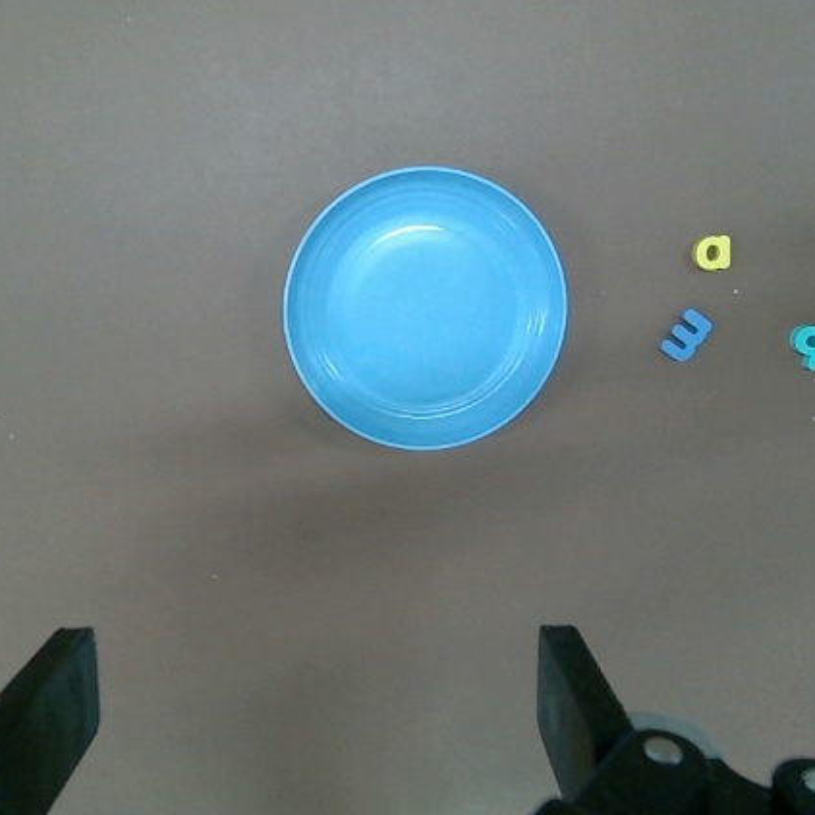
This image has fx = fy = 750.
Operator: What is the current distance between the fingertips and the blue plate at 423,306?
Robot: Approximately 39.0 centimeters.
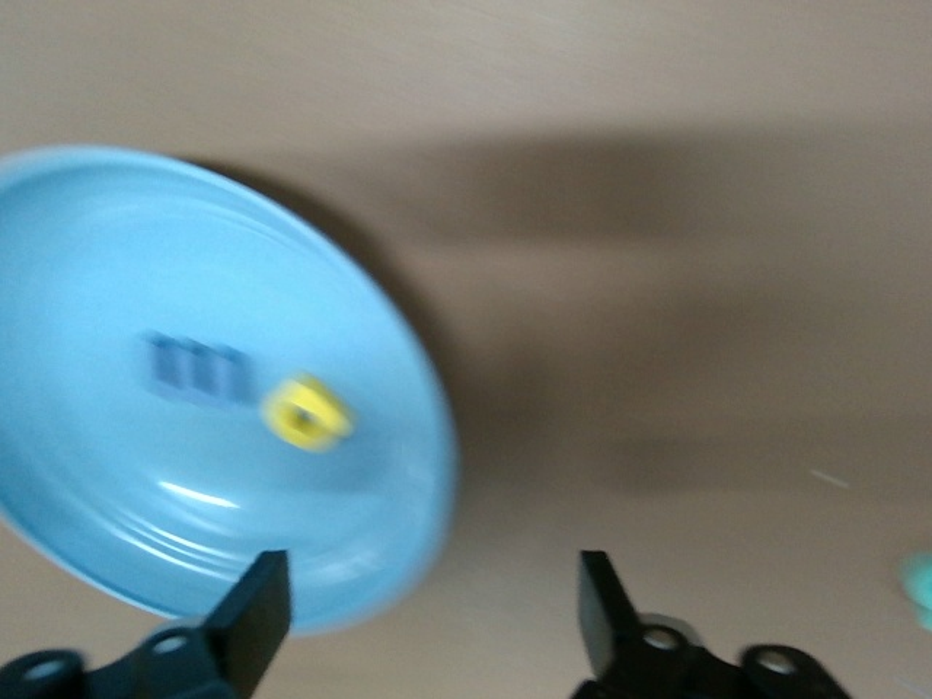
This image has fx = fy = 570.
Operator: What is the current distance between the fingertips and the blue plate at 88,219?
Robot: Approximately 16.0 centimeters.
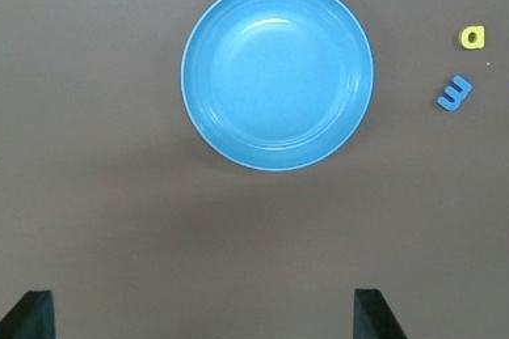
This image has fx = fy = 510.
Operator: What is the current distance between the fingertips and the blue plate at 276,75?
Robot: Approximately 38.9 centimeters.
